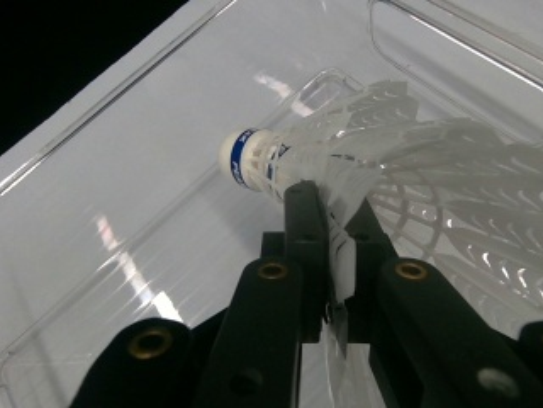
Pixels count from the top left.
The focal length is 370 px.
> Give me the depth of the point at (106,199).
0.232 metres.
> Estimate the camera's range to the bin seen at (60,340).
0.203 metres.
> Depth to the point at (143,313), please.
0.195 metres.
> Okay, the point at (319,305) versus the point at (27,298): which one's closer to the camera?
The point at (319,305).
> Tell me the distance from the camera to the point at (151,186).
0.226 metres.
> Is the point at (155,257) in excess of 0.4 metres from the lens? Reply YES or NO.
NO.
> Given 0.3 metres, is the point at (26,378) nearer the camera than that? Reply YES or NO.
YES.
